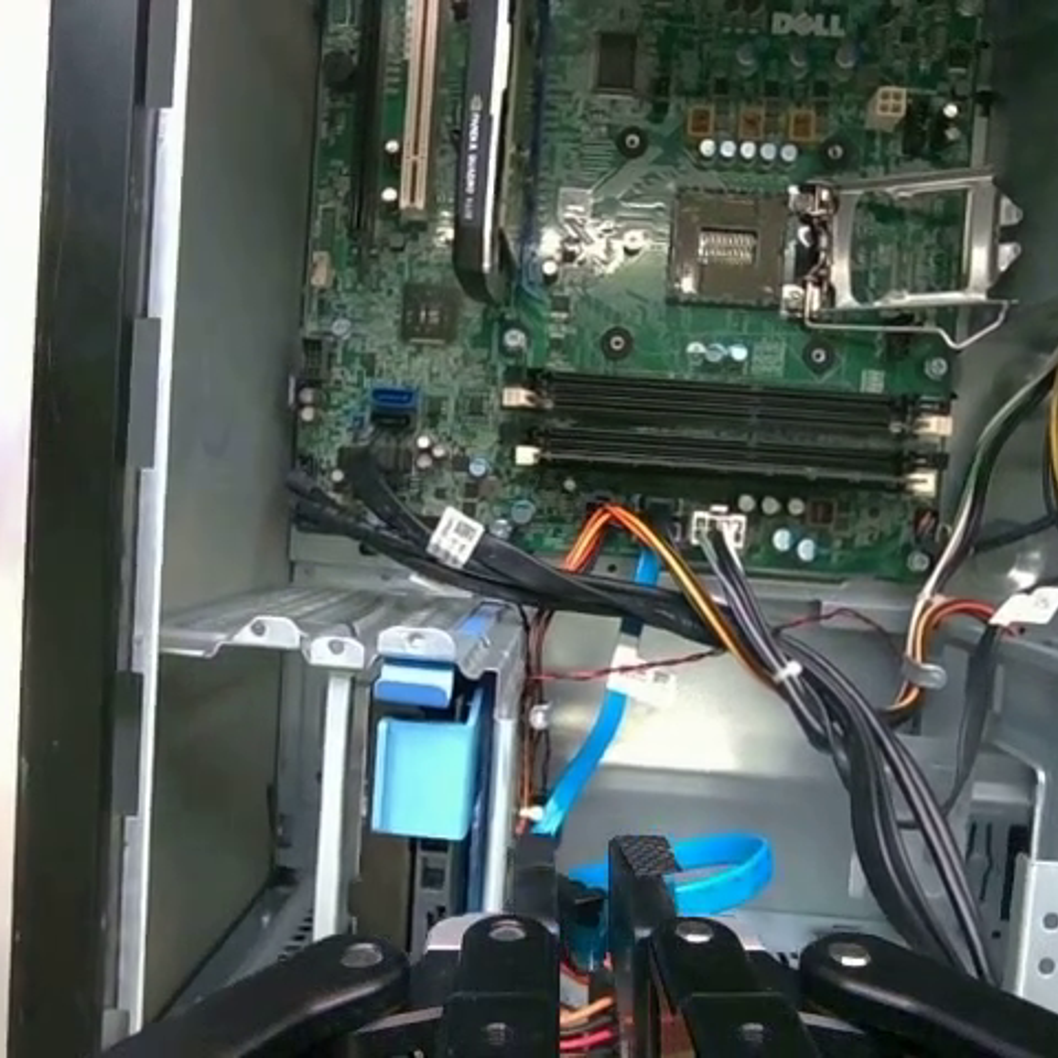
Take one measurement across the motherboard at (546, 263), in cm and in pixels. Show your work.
True span ≈ 24.0 cm
Edge pixels: (310, 247), (978, 295)
Span in the image = sqrt((978 - 310)^2 + (295 - 247)^2) = 670 px
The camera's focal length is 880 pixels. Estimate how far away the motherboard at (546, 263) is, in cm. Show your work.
Distance = focal length * true span / span in the image = 880 * 24.0 / 670 = 31.5 cm
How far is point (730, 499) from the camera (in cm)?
32.1
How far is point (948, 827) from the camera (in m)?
0.25
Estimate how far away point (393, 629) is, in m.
0.20
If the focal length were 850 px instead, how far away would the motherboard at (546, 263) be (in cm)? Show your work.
Distance = focal length * true span / span in the image = 850 * 24.0 / 670 = 30.4 cm
